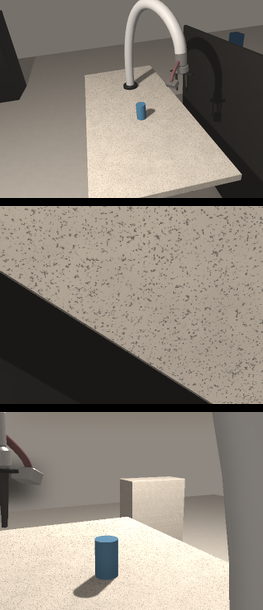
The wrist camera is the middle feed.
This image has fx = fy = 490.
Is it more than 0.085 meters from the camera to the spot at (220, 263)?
Yes
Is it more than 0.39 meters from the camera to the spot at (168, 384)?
Yes
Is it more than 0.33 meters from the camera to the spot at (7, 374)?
Yes
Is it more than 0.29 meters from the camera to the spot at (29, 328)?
Yes
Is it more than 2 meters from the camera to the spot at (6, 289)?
No
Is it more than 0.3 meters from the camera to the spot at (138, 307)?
No
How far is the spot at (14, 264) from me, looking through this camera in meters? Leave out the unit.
0.202
